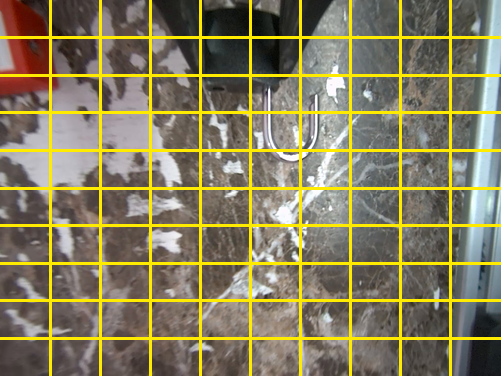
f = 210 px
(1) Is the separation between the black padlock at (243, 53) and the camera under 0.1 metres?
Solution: Yes
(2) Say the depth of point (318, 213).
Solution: 0.144 metres
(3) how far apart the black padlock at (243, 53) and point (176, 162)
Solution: 0.078 metres
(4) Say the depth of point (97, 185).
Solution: 0.136 metres
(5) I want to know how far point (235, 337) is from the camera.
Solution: 0.154 metres
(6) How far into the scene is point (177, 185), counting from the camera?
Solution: 0.138 metres
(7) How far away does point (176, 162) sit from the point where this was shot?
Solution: 0.136 metres
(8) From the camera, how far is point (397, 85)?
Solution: 0.135 metres
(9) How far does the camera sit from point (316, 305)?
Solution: 0.153 metres
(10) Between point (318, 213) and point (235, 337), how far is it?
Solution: 0.104 metres
